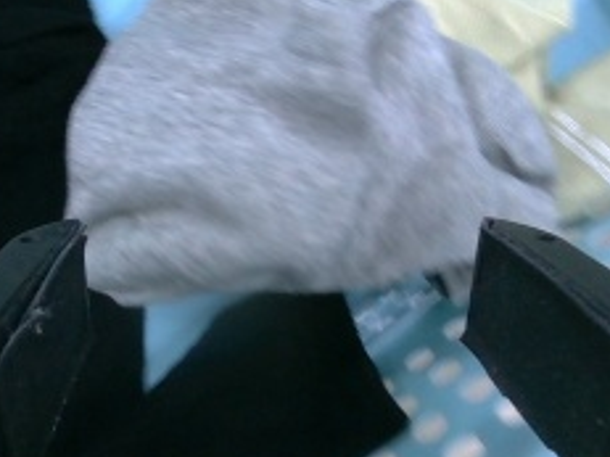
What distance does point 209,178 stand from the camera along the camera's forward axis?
0.143 meters

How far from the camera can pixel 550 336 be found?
84mm

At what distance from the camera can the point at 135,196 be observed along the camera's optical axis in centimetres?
14.2

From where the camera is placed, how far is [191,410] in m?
0.169

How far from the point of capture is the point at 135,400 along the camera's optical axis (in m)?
0.171

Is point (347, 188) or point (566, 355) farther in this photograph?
point (347, 188)

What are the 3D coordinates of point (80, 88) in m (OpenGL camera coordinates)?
(-0.066, 0.041, -0.160)

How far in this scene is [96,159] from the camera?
14.6cm

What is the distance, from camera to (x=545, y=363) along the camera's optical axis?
0.086m

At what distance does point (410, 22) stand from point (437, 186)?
0.048 metres

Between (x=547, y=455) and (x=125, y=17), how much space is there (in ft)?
0.540

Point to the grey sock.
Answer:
(299,128)

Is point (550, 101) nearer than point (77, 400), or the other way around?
point (77, 400)

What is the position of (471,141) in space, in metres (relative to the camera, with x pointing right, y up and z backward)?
(0.045, 0.024, -0.164)

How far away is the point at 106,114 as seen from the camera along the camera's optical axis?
0.151m

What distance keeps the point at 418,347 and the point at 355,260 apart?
43mm

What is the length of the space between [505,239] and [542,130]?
91 mm

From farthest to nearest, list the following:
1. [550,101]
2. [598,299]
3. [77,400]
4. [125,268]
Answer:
1. [550,101]
2. [77,400]
3. [125,268]
4. [598,299]
